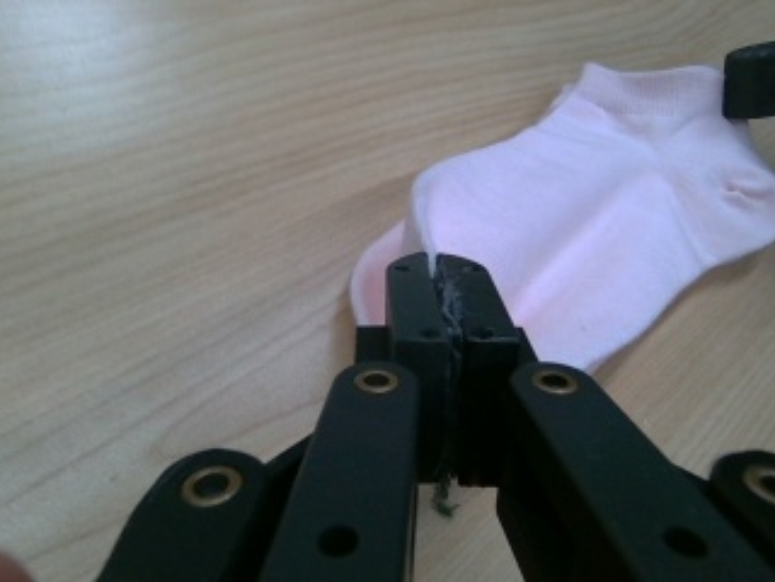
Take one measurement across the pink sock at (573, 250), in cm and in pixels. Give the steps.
Real size ~ 7.8 cm
Endpoints: (503, 143), (631, 338)
Apparent size = sqrt((631 - 503)**2 + (338 - 143)**2) = 233 px
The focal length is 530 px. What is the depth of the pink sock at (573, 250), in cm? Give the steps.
Distance = focal length * real size / apparent size = 530 * 7.8 / 233 = 17.7 cm
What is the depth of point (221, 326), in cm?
12.5
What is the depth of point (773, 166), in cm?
26.4
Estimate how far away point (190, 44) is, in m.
0.17
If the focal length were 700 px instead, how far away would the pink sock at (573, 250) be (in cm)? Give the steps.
Distance = focal length * real size / apparent size = 700 * 7.8 / 233 = 23.4 cm
